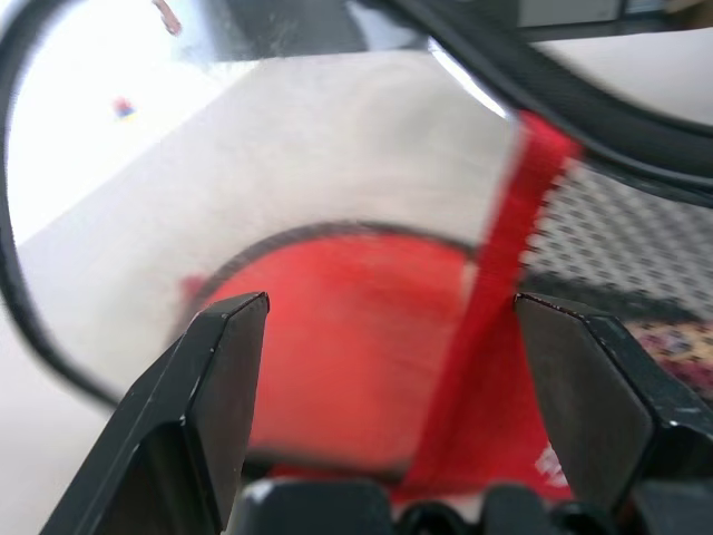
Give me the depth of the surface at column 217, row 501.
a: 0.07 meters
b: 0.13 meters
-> a
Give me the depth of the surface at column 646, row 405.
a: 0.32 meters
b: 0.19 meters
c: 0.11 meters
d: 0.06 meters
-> d
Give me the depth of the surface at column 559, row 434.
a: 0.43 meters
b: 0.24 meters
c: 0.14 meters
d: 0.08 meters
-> d
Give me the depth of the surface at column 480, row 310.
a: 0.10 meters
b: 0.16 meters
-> a
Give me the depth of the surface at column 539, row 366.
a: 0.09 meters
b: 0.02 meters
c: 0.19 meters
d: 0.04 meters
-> a
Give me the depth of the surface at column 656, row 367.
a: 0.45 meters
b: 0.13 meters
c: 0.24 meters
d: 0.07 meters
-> d
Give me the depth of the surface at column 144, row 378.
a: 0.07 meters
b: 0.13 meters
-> a
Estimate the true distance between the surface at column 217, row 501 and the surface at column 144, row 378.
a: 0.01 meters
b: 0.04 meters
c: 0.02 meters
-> c
